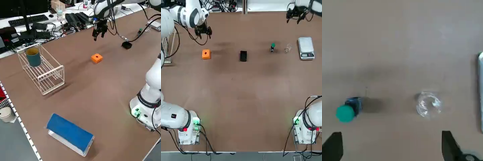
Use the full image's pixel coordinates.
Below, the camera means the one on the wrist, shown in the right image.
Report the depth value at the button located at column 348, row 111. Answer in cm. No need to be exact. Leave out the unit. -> 35
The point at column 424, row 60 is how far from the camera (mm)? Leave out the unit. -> 401
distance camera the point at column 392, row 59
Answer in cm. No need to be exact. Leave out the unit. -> 40
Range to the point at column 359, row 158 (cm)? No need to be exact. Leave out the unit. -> 45
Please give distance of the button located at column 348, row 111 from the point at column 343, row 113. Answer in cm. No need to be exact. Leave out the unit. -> 1
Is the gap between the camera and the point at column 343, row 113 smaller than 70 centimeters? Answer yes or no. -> yes
